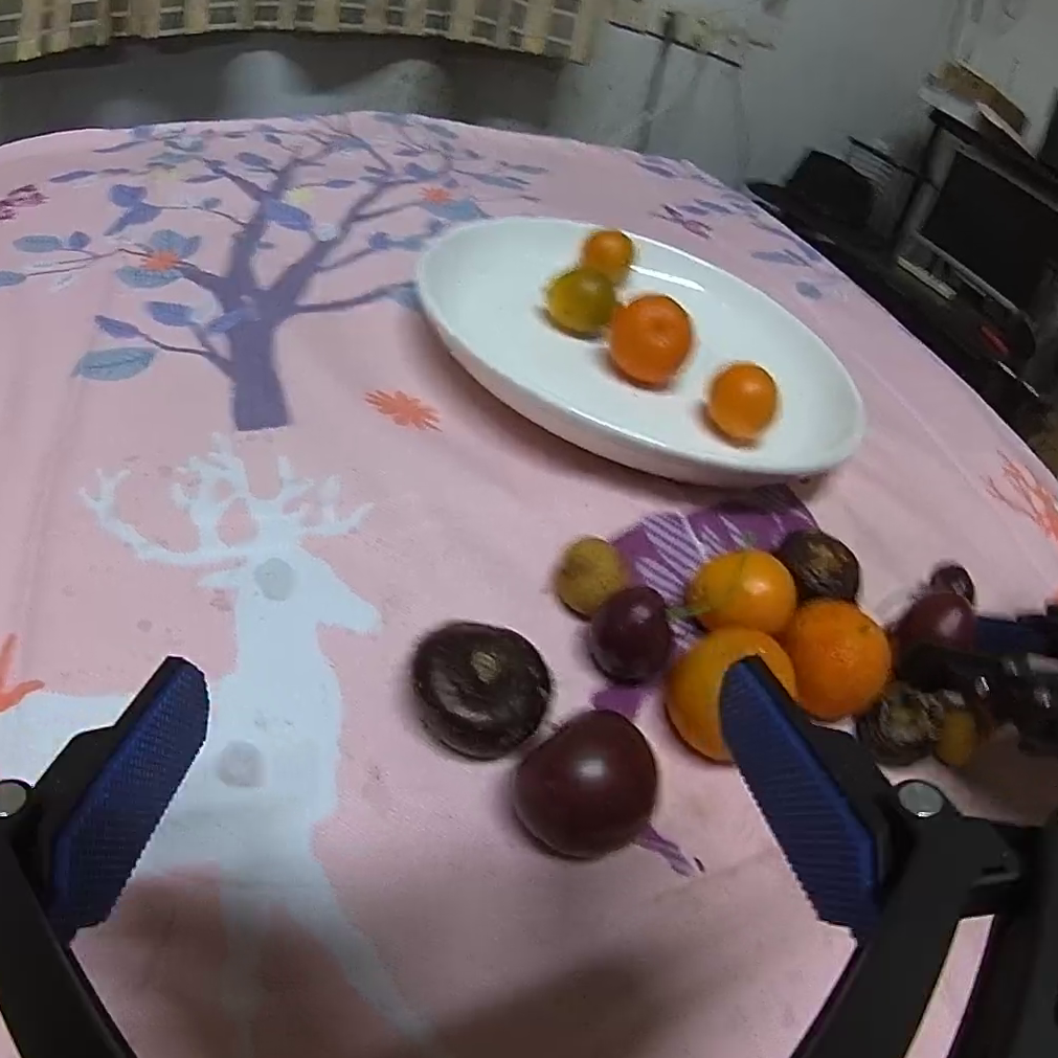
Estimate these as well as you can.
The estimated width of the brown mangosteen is 0.040 m.
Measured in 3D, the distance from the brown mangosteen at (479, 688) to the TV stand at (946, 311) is 1.197 m.
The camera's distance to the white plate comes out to 0.357 m.
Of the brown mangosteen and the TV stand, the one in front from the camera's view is the brown mangosteen.
